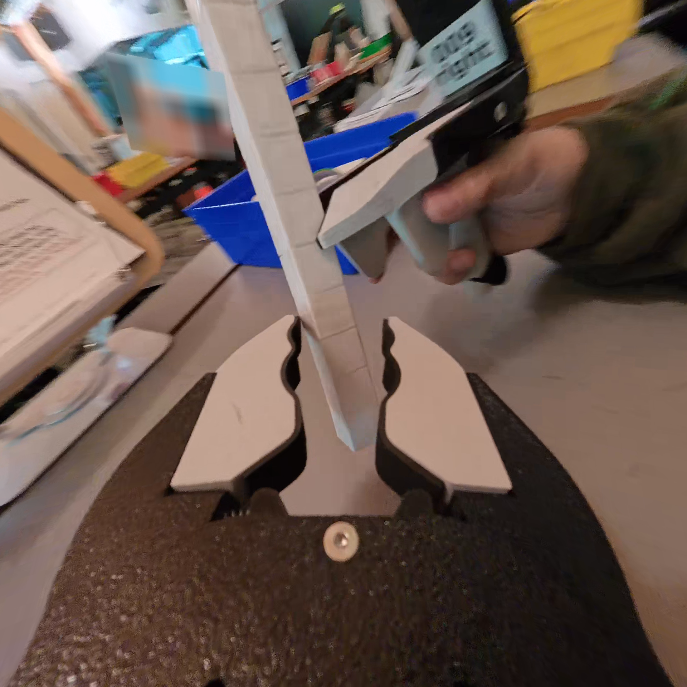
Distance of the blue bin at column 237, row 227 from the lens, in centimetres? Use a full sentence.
From the lens, the blue bin at column 237, row 227 is about 39.1 centimetres away.
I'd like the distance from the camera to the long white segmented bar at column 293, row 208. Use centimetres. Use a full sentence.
From the lens, the long white segmented bar at column 293, row 208 is about 11.3 centimetres away.
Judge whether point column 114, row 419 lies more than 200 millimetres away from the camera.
Yes.
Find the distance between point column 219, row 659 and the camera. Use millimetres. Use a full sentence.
The distance from the camera to point column 219, row 659 is 38 millimetres.
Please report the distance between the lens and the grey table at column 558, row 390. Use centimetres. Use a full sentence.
In camera coordinates, the grey table at column 558, row 390 has a depth of 17.8 centimetres.
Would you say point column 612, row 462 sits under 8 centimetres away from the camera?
No.
